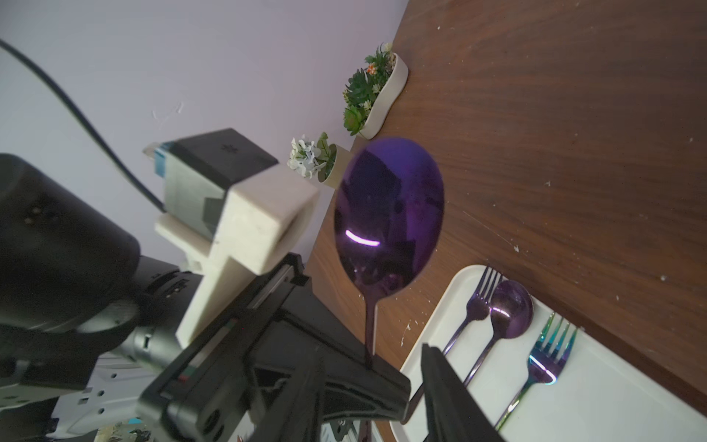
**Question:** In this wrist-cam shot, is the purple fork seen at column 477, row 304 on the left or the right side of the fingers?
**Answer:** right

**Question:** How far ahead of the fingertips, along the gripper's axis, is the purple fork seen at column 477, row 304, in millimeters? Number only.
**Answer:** 133

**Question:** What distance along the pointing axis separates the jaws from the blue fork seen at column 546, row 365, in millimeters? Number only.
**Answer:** 71

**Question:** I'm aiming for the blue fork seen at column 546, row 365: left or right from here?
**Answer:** right

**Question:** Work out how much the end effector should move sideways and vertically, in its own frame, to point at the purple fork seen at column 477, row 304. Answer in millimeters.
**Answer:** 120 right, 98 down

